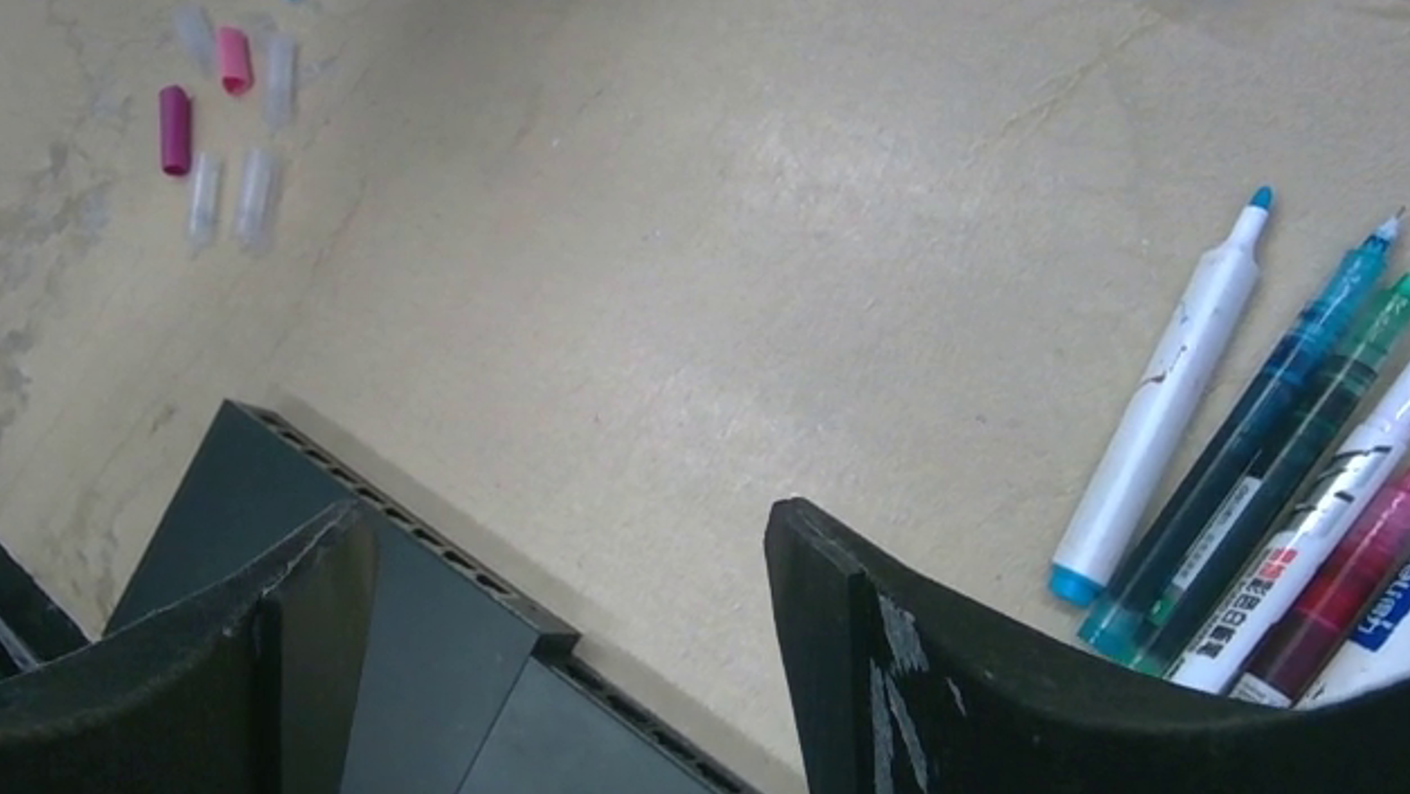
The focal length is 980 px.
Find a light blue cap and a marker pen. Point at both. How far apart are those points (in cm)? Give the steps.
Light blue cap: at (1073, 585), depth ≈ 23.1 cm
Marker pen: at (1219, 291), depth ≈ 23.1 cm
Offset across the image ≈ 7.8 cm
Depth offset = 23.1 − 23.1 = 0.0 cm
Total distance = √(offset across the image² + depth offset²) = √(7.8² + 0.0²) = 7.8 cm
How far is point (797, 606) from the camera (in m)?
0.13
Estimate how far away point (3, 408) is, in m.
0.46
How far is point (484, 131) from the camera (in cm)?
36.3
